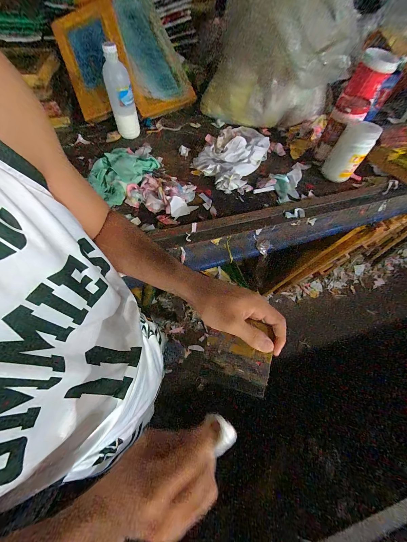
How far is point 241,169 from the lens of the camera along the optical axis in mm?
713

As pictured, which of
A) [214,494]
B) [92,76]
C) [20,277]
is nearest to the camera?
[20,277]

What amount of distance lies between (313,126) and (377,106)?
320 mm

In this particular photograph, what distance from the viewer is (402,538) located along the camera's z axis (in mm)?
365

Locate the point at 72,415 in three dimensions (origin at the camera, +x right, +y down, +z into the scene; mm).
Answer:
(-157, 174, 259)

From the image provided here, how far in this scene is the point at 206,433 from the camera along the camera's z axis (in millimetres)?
218

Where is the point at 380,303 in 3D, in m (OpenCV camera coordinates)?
(1.341, 0.246, 1.635)

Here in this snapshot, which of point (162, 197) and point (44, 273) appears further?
point (162, 197)

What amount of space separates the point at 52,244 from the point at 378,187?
3.065 feet

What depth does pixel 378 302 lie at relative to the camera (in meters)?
1.64

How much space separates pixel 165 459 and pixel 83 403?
0.13 metres

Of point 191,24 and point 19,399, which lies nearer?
point 19,399

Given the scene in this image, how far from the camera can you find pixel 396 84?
2.993ft

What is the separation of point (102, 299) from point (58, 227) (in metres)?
0.12

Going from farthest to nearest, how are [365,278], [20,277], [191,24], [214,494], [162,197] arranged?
1. [365,278]
2. [191,24]
3. [162,197]
4. [214,494]
5. [20,277]

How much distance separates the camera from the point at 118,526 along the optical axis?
20.0cm

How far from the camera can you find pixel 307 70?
0.67 meters

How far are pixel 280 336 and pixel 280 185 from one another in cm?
59.3

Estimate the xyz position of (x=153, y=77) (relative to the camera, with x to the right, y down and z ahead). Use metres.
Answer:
(-0.238, -0.915, 1.016)

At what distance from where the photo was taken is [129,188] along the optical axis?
63.5 cm

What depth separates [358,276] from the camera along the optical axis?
1.76 metres

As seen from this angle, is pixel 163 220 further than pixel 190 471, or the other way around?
pixel 163 220

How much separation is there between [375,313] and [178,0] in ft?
7.36
